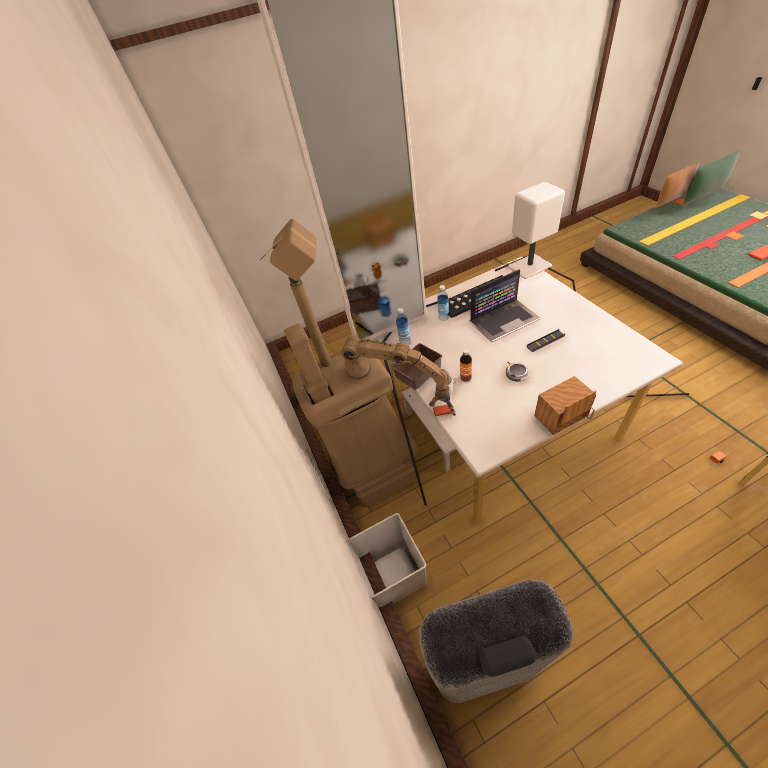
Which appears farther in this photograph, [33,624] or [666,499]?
[666,499]

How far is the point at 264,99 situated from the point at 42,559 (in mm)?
2965

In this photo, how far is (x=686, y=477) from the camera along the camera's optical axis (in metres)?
2.330

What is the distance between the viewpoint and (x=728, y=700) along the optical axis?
169.7 cm

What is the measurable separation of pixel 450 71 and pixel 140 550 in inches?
137.47

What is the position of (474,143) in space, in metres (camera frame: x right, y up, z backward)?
(0.731, 1.943, -3.232)

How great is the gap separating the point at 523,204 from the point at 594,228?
7.740ft

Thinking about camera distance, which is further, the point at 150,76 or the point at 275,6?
the point at 150,76

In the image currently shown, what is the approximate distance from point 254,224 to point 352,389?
1.742 metres

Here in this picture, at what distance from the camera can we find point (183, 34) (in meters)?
2.115

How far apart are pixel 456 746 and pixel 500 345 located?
72.61 inches

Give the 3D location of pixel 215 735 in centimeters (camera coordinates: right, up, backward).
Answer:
(-10.0, -20.8, -23.6)

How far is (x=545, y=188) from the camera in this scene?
2.283 meters

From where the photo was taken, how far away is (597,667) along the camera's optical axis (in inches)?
72.17

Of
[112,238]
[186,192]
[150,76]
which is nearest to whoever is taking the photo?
[112,238]

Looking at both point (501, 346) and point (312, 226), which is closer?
point (501, 346)

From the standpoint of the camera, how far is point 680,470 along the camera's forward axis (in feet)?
7.749

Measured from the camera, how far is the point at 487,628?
121.7 centimetres

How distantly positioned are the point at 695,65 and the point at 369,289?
3.843m

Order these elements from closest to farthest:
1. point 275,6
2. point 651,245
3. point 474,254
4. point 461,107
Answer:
point 275,6 → point 461,107 → point 651,245 → point 474,254

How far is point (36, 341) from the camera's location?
0.244 meters

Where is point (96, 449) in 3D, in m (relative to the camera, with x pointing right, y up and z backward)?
(-0.182, -0.041, -0.253)

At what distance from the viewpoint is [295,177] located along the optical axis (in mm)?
2807
